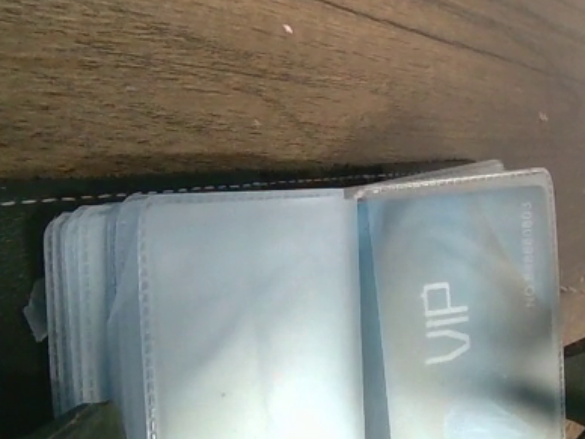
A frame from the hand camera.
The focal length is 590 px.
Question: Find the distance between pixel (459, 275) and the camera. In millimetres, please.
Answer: 137 millimetres from the camera.

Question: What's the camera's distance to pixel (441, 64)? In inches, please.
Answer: Maybe 7.4 inches.

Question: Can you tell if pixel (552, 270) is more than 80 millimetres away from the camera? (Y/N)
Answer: Y

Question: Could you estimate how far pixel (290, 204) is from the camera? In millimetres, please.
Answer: I'd say 124 millimetres.

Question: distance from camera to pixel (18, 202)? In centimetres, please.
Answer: About 9.8 centimetres from the camera.

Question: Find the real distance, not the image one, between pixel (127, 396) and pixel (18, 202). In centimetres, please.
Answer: About 3.5 centimetres, straight-line.

